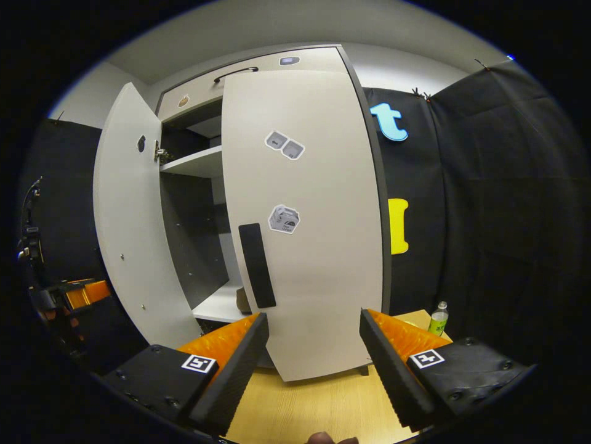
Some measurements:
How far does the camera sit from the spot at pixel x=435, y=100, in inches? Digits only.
30.2

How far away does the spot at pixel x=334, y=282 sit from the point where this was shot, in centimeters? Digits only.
33.2

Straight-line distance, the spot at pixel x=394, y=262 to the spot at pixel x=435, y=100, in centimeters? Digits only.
118.5

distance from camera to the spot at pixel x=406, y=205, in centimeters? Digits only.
92.4

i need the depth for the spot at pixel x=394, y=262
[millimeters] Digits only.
961

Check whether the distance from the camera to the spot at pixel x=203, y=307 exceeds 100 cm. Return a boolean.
false

